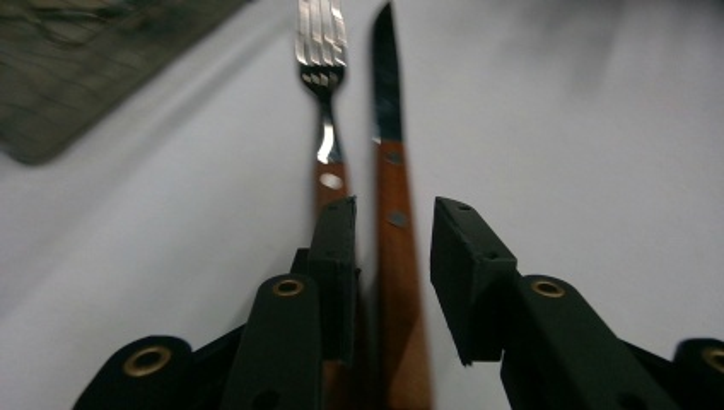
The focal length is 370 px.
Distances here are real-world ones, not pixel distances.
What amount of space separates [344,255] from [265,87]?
0.127 metres

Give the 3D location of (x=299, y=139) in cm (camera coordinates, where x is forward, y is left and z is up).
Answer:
(16.0, 2.7, 2.8)

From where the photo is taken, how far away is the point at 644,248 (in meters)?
0.145

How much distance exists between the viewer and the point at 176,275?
0.127 m

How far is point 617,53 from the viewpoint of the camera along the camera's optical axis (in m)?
0.207

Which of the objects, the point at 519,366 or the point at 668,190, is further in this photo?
the point at 668,190

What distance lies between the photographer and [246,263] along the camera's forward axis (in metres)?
0.130

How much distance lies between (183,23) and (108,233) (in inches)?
4.05

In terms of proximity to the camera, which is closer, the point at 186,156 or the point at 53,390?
the point at 53,390

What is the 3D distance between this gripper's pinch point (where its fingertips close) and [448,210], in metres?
0.028

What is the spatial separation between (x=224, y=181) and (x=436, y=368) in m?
0.103

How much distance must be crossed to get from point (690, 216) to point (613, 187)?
0.105 feet

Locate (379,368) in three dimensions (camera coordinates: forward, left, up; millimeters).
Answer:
(98, -5, -43)

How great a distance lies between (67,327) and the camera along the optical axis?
0.381ft

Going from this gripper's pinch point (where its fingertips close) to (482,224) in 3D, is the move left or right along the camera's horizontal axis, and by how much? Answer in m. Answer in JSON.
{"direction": "right", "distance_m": 0.017}

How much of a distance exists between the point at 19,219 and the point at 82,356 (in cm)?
6.0

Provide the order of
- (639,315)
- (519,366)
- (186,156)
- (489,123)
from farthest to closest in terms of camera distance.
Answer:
1. (489,123)
2. (186,156)
3. (639,315)
4. (519,366)

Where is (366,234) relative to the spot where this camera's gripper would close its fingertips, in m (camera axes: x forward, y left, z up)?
(0.026, 0.008, -0.004)

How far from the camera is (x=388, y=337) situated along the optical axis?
0.097m

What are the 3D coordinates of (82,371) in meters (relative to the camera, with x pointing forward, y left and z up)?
(0.110, 0.084, -0.050)

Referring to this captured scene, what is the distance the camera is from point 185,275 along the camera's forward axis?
0.127 metres

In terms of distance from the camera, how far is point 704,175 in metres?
0.166

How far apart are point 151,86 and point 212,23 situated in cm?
4.7

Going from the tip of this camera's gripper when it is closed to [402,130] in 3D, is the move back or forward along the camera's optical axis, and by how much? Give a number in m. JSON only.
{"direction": "forward", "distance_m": 0.051}

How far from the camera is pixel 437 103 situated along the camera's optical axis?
0.177 metres

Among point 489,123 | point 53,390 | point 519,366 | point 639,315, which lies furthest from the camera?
point 489,123

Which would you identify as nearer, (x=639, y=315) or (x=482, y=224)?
(x=482, y=224)
